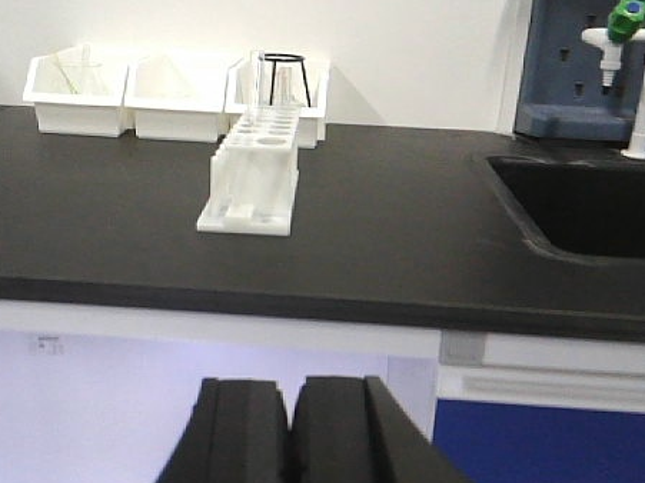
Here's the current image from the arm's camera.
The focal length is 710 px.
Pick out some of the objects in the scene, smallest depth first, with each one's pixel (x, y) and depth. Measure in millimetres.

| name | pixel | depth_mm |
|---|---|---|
| white plastic bin | [312, 129] | 1091 |
| white plastic bin | [79, 89] | 1172 |
| white plastic bin | [180, 96] | 1296 |

